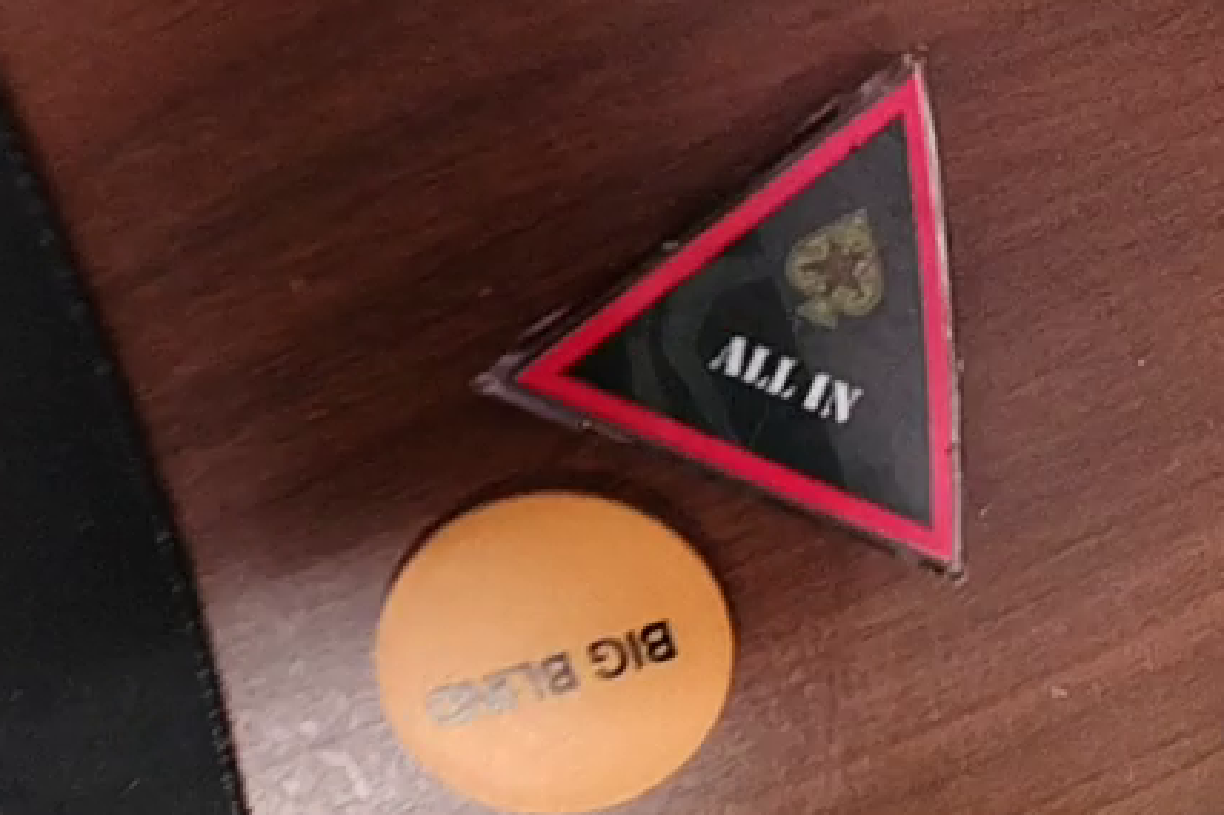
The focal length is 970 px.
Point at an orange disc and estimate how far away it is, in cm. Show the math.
Position in the image: (556, 650)
Endpoints: (378, 653), (733, 653)
Apparent size = 733 − 378 = 355 px
Real size ≈ 4.8 cm
Distance = focal length × real size / apparent size = 970 × 4.8 / 355 = 13.1 cm
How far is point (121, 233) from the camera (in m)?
0.121
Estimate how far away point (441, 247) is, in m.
0.120
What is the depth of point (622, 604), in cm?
12.4
